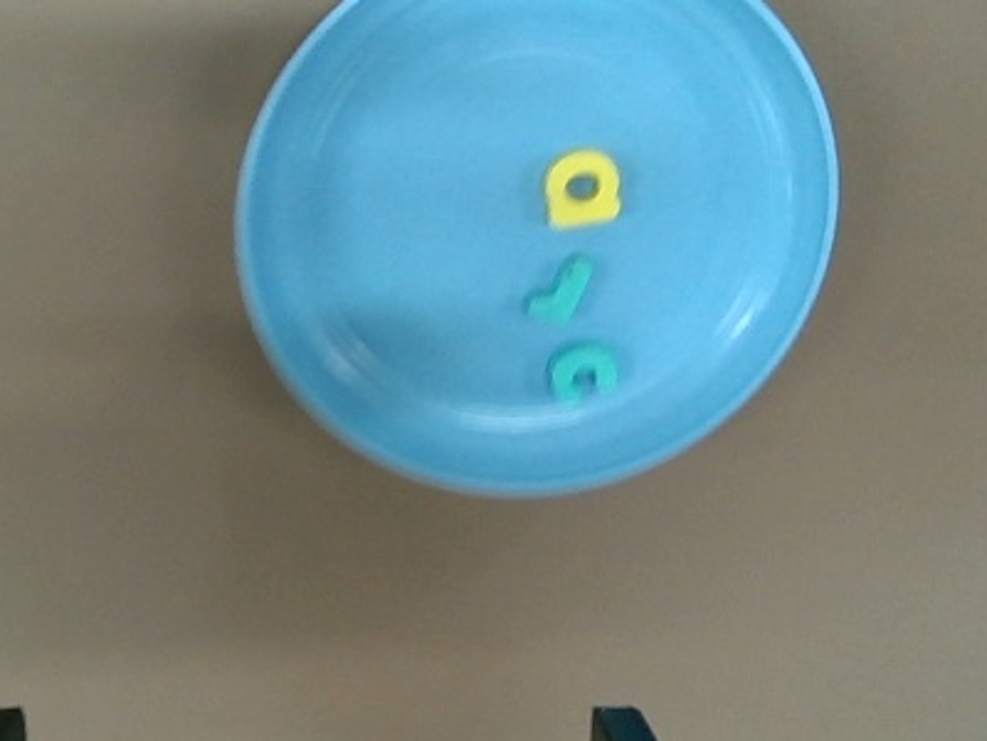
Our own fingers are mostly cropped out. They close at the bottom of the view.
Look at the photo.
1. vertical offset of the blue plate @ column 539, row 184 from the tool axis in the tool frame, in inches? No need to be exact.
You'd move 4 in up.
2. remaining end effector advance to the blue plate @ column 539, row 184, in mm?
The blue plate @ column 539, row 184: 173 mm.
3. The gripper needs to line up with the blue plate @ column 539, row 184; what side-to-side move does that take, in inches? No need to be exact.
That's 3 in to the right.
